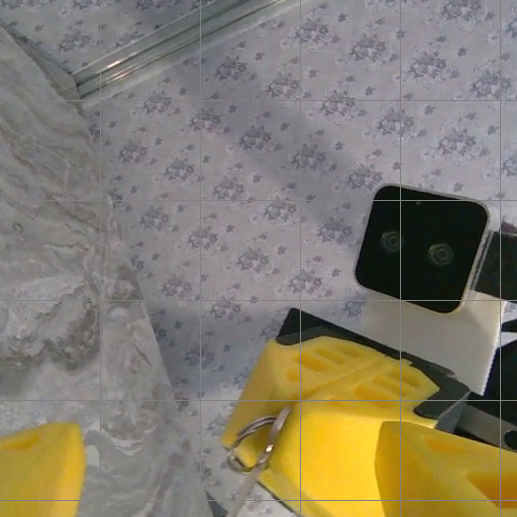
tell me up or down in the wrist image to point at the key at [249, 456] It's down.
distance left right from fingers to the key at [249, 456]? That's 0.5 centimetres right.
